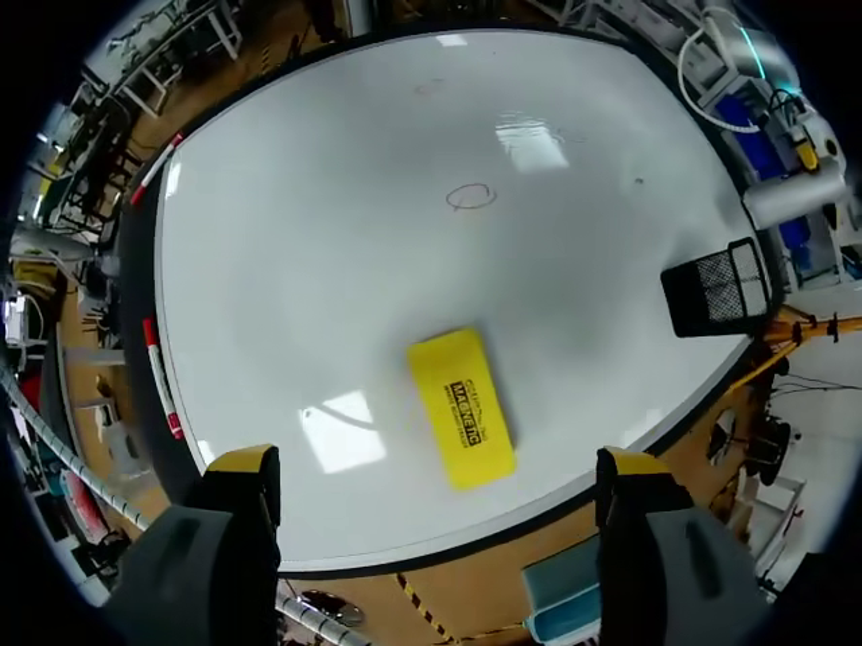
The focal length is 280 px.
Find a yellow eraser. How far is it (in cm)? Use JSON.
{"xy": [450, 370], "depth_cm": 18.3}
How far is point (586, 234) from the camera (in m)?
0.219
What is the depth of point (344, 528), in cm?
19.7
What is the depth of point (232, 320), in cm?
20.7
